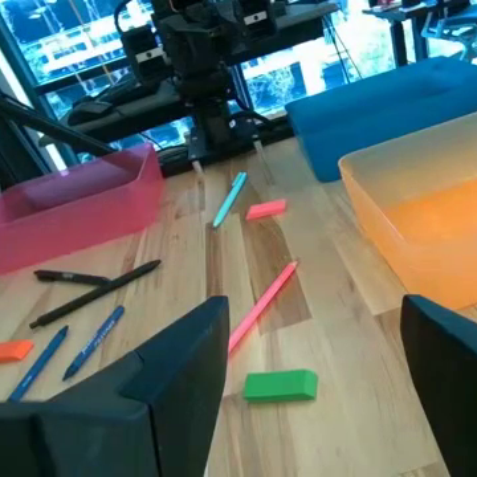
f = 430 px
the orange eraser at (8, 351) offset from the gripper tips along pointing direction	0.25 meters
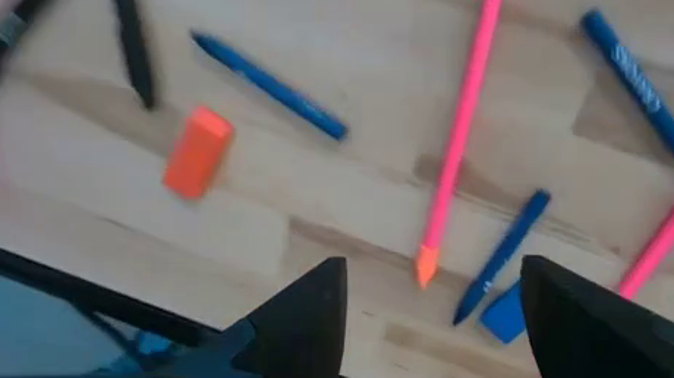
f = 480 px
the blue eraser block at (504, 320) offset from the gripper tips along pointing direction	0.12 meters
